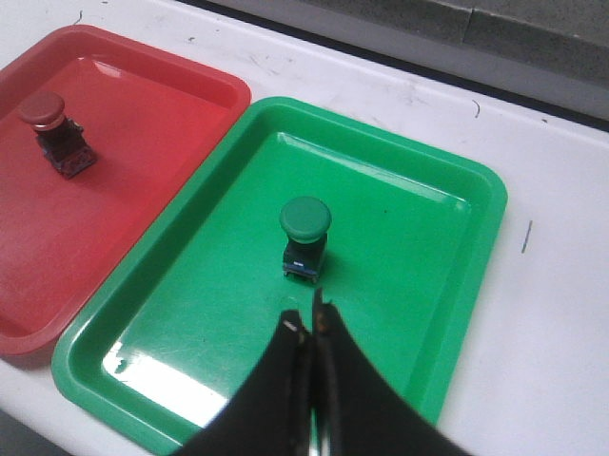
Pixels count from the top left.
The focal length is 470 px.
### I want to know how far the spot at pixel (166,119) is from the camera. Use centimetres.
50

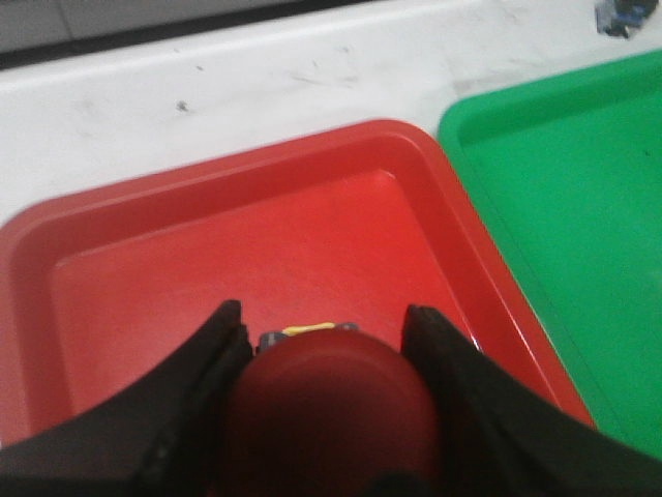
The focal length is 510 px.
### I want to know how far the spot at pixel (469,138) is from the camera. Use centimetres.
35

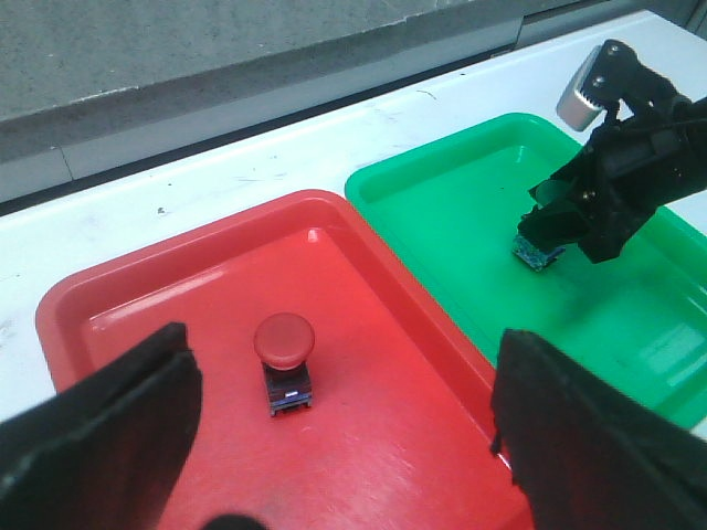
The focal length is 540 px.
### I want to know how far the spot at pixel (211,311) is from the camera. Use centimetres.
43

